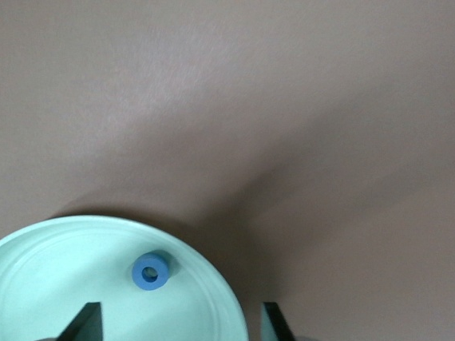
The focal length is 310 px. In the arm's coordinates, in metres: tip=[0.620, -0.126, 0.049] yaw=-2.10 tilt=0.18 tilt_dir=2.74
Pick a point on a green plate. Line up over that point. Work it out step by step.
Green plate: at (17, 272)
Going straight down, the gripper lands at: (184, 270)
Gap right in the picture ≈ -0.113 m
Gap up in the picture ≈ 0.001 m
Picture right, in the arm's axes = (cos(yaw), sin(yaw)) = (cos(-2.10), sin(-2.10)) = (-0.505, -0.863)
Picture up, in the arm's axes = (-sin(yaw), cos(yaw)) = (0.863, -0.505)
Move = gap right · picture right + gap up · picture up = -0.113 · (-0.505, -0.863) + 0.001 · (0.863, -0.505) = (0.058, 0.097) m
New position = tip + move = (0.620, -0.126) + (0.058, 0.097) = (0.678, -0.029) m
Length of the move = √(0.058² + 0.097²) = 0.113 m
Lined up before the move (within 0.02 m)? 0.113 ≥ 0.02, so no
